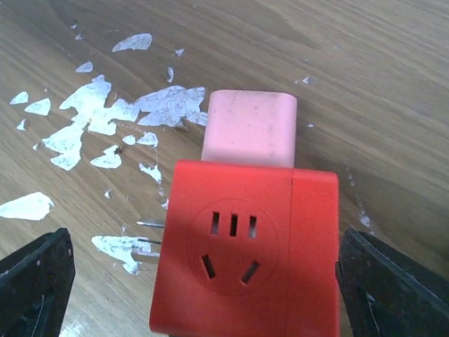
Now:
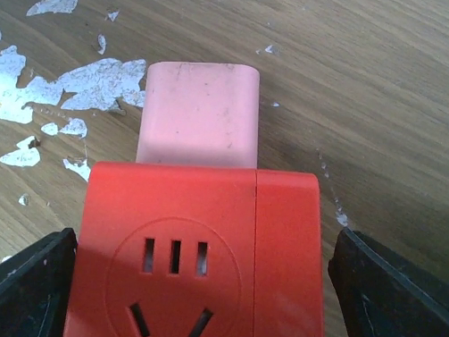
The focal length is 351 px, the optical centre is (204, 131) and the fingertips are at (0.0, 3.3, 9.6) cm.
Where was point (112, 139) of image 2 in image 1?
[177, 150]
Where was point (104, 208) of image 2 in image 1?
[184, 190]
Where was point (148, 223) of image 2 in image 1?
[215, 201]
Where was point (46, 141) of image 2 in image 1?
[126, 149]
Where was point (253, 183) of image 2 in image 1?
[289, 177]
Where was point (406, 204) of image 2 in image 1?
[421, 210]
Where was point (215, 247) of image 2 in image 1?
[262, 220]
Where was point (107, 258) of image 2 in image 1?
[187, 224]
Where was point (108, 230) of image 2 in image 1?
[187, 205]
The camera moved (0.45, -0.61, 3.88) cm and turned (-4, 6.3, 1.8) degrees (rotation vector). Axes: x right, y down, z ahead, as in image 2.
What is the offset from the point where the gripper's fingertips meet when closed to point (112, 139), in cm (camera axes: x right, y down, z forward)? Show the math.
Match in image 1: (177, 150)
Lens distortion: small
Corrected for the turn = (177, 150) rotated by (4, -6.3, -1.8) degrees = (138, 127)
Parallax in x = 138 − 112 = 26 px
Pixels from centre = 138 − 204 = -66 px
Depth = (focal length × move right − pixels from centre × move ahead) ÷ parallax = (351 × 0.45 − (-66) × 3.88) ÷ 26 = (157.95 − (-256.08)) ÷ 26 = 414.03 ÷ 26 = 15.9 cm
Right of the camera = (x − centre x) × depth ÷ focal length = (112 − 204) × 15.9 ÷ 351 = -4.2 cm
Down from the camera = (y − centre y) × depth ÷ focal length = (139 − 131) × 15.9 ÷ 351 = 0.4 cm
From the fingertips = (right, down, depth) − fingertips = (-4.2, 0.4, 15.9) − (0.0, 3.3, 9.6) = (-4.2, -2.9, 6.3) cm
Between the fingers? no
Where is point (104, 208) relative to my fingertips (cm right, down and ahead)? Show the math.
Match in image 1: (184, 190)
Lens distortion: small
Corrected for the turn = (184, 190) rotated by (4, -6.3, -1.8) degrees = (147, 167)
Parallax in x = 147 − 104 = 43 px
Pixels from centre = 147 − 204 = -57 px
Depth = (focal length × move right − pixels from centre × move ahead) ÷ parallax = (351 × 0.45 − (-57) × 3.88) ÷ 43 = (157.95 − (-221.16)) ÷ 43 = 379.11 ÷ 43 = 8.8 cm
Right of the camera = (x − centre x) × depth ÷ focal length = (104 − 204) × 8.8 ÷ 351 = -2.5 cm
Down from the camera = (y − centre y) × depth ÷ focal length = (208 − 131) × 8.8 ÷ 351 = 1.9 cm
From the fingertips = (right, down, depth) − fingertips = (-2.5, 1.9, 8.8) − (0.0, 3.3, 9.6) = (-2.5, -1.4, -0.8) cm
Between the fingers? maybe
